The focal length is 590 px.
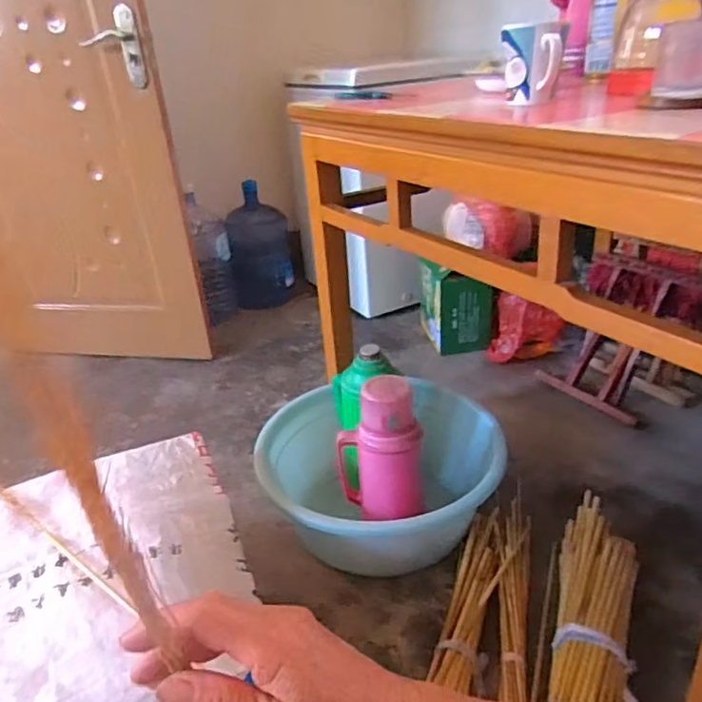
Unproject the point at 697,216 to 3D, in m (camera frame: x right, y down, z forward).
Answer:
(0.323, -0.125, 0.548)

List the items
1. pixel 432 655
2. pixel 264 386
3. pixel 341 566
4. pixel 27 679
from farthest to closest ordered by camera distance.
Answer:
pixel 264 386, pixel 341 566, pixel 432 655, pixel 27 679

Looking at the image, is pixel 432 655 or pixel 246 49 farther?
pixel 246 49

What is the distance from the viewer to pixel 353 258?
1.873m

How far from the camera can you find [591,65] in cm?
103.7

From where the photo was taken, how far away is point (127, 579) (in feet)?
0.800

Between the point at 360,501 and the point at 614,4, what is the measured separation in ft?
3.153

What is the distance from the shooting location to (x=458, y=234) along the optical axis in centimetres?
165.0

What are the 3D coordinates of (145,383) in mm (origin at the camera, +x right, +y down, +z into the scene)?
(-563, 90, 1609)

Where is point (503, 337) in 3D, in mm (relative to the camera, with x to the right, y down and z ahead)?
(428, -39, 1650)

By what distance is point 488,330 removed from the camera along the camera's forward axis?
5.545 feet

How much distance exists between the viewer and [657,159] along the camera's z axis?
53.9 cm

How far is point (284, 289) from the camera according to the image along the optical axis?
6.873ft

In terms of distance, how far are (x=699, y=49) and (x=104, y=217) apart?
1.467m

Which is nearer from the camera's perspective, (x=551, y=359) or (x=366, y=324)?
(x=551, y=359)

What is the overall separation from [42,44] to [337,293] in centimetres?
98.7

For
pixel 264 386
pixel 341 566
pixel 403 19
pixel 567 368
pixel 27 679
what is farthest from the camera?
pixel 403 19

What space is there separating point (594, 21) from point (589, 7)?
0.155 feet

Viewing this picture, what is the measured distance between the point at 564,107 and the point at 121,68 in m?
1.059

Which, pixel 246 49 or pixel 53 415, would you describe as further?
pixel 246 49

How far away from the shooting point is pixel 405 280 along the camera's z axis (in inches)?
74.91

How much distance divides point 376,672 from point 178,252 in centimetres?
154.8

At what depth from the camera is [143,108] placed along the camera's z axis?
1.496 metres
